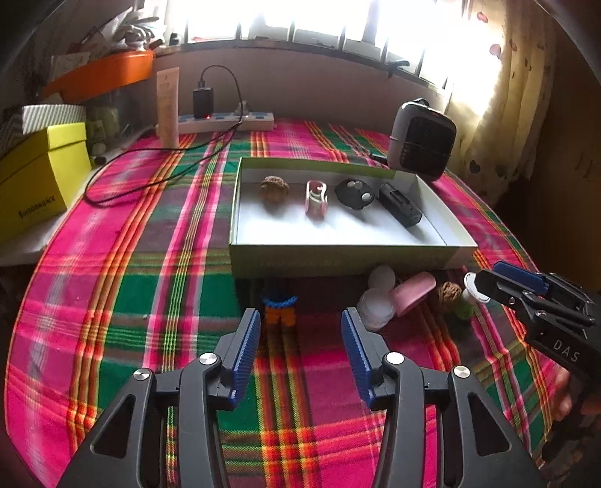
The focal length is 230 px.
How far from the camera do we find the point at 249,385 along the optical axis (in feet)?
0.40

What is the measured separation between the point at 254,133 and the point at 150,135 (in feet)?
0.81

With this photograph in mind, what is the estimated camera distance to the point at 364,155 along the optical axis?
1.321 ft

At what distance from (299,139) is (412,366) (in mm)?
434

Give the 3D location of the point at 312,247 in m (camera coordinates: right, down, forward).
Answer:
(0.008, -0.005, 0.156)

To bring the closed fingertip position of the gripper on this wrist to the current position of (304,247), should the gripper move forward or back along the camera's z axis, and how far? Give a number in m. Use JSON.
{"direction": "forward", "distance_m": 0.024}

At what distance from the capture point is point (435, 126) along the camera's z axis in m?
0.29

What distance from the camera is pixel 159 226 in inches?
7.83

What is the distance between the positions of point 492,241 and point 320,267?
31.5 cm

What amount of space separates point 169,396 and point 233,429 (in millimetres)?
65

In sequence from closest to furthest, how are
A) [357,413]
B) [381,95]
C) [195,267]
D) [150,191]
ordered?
1. [357,413]
2. [195,267]
3. [150,191]
4. [381,95]

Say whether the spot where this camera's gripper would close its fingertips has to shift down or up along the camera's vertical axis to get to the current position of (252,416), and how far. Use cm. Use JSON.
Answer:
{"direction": "down", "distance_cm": 5.9}

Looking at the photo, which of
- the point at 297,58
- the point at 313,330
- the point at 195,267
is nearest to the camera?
the point at 313,330

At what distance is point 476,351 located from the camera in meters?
0.15

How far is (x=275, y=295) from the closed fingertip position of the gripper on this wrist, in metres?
0.03

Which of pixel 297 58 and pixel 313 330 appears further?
pixel 297 58

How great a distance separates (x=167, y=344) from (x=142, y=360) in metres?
0.02

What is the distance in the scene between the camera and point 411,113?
288 millimetres

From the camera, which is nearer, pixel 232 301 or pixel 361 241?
pixel 232 301

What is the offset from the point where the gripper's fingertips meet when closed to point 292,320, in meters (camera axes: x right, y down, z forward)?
(-0.005, 0.009, 0.019)

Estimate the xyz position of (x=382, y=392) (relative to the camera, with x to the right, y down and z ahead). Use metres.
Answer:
(0.027, 0.046, 0.064)

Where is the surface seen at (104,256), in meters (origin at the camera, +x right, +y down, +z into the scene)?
(-0.188, 0.002, 0.162)

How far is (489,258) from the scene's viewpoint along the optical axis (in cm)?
24.6

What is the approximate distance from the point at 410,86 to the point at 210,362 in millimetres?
828

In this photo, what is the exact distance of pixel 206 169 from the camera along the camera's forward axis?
283mm

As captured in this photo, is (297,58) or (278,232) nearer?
(278,232)

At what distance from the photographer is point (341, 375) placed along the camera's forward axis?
5.24 inches
